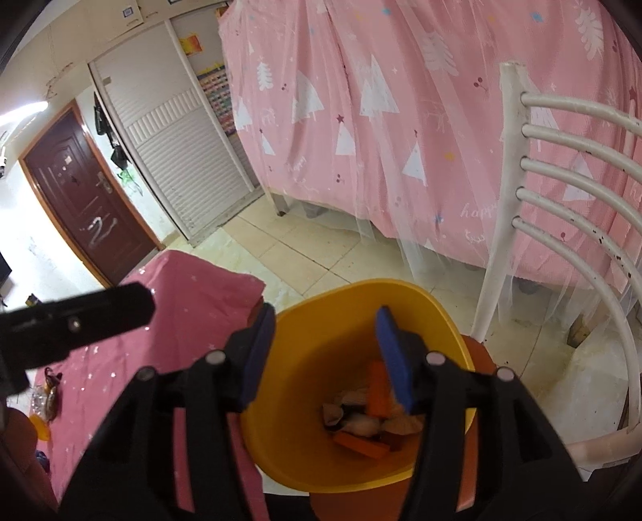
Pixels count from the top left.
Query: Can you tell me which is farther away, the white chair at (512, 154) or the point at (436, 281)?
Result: point at (436, 281)
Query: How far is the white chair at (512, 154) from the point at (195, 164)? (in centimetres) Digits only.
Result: 213.9
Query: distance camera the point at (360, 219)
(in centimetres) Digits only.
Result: 105.4
